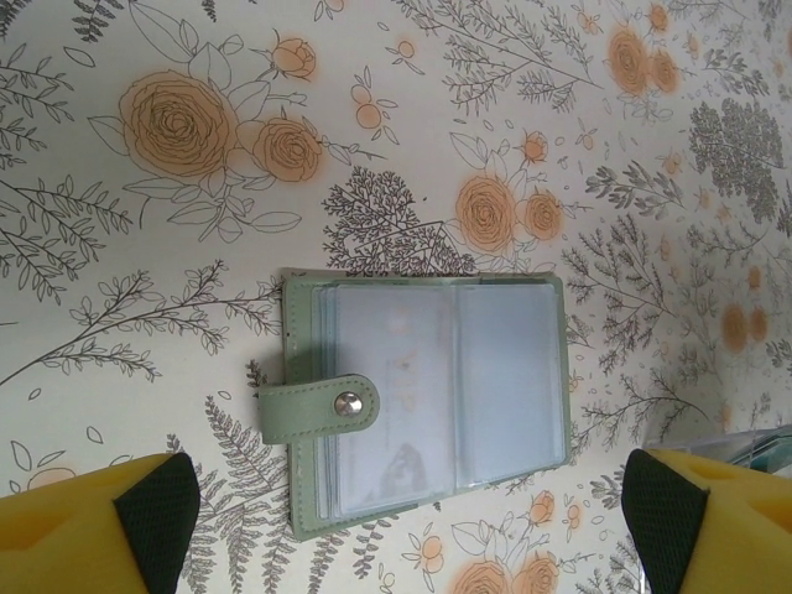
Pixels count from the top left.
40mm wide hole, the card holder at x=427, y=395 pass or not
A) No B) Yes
A) No
